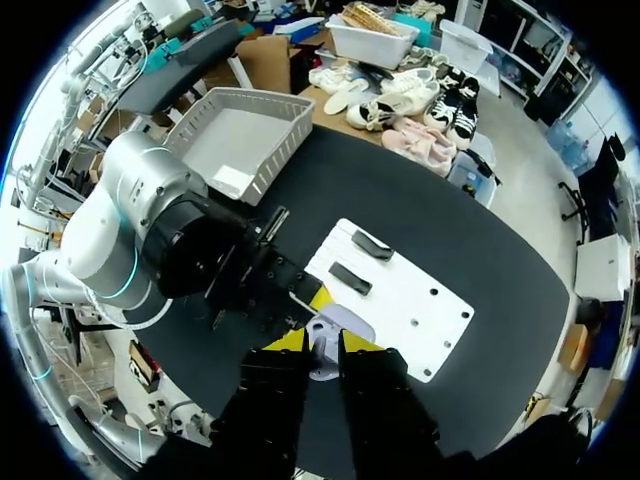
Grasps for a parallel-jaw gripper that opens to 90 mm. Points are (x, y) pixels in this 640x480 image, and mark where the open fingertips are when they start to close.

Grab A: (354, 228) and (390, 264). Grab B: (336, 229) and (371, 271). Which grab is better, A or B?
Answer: A

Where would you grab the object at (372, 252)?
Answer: [[363, 258], [377, 237]]

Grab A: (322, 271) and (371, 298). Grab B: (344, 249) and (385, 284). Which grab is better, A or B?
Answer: A

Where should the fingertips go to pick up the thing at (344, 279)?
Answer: [[342, 290], [357, 267]]

